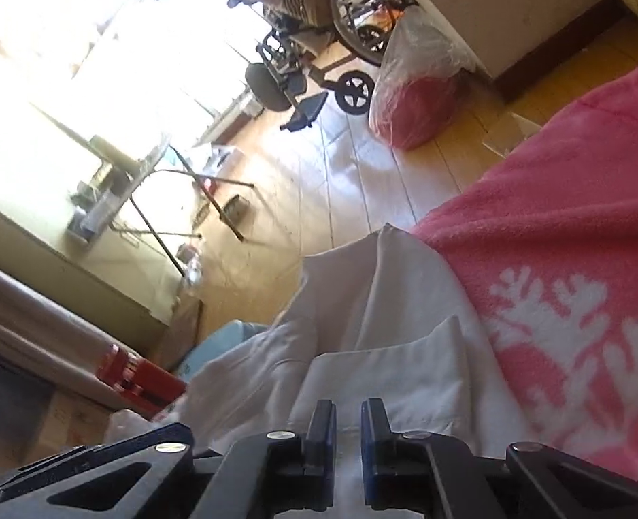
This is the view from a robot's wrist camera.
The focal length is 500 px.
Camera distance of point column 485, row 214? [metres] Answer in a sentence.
The camera is 0.3 m from point column 485, row 214.
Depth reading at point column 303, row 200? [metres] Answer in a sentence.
The depth is 1.7 m.
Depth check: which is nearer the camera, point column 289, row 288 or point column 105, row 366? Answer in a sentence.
It's point column 105, row 366.
